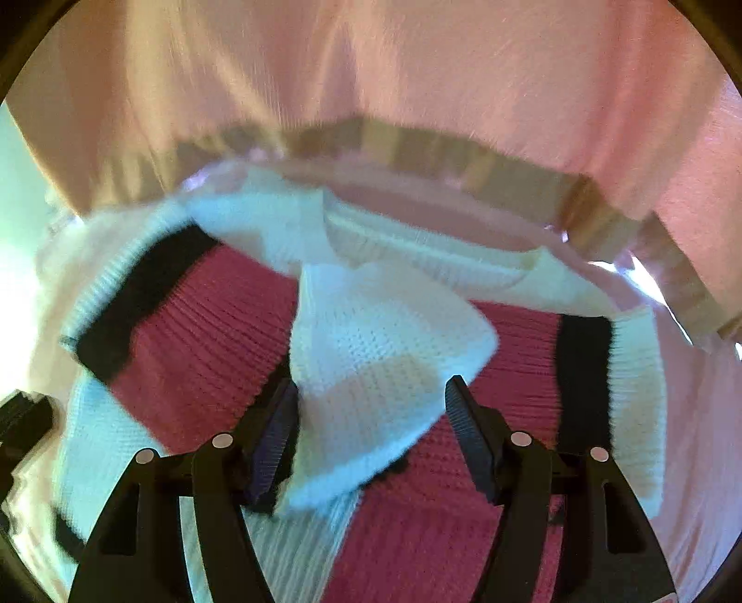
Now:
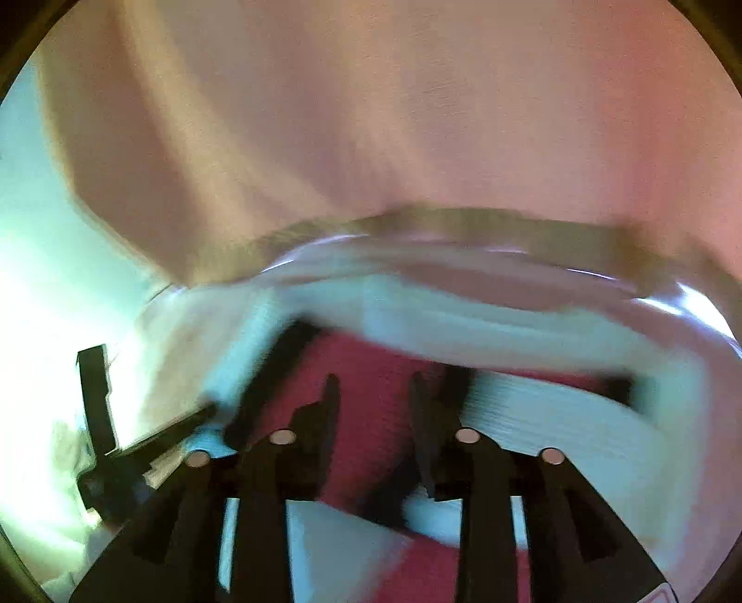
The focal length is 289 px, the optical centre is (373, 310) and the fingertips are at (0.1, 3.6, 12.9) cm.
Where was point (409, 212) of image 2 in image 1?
[354, 126]
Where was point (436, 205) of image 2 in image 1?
[385, 120]
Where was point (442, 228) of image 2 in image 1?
[386, 149]
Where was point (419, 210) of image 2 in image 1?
[366, 125]
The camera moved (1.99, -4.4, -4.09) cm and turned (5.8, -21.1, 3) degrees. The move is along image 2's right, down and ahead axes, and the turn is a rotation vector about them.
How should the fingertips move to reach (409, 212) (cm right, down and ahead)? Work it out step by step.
Same point in image 1: (354, 126)
Lens distortion: too large to triangulate
Depth by eye ~ 25.8 cm
Right of the camera ~ 3.4 cm
Down from the camera ~ -9.1 cm
From the fingertips = (right, down, depth) - fingertips = (3.4, -9.1, 25.8) - (0.1, 3.6, 12.9) = (3.3, -12.7, 12.9) cm
Would closing now pinch that exact spot? no
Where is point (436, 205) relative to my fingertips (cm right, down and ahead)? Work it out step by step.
Same point in image 1: (385, 120)
Lens distortion: too large to triangulate
Depth by eye ~ 24.0 cm
Right of the camera ~ 5.6 cm
Down from the camera ~ -9.3 cm
From the fingertips = (right, down, depth) - fingertips = (5.6, -9.3, 24.0) - (0.1, 3.6, 12.9) = (5.5, -12.9, 11.1) cm
Would closing now pinch that exact spot? no
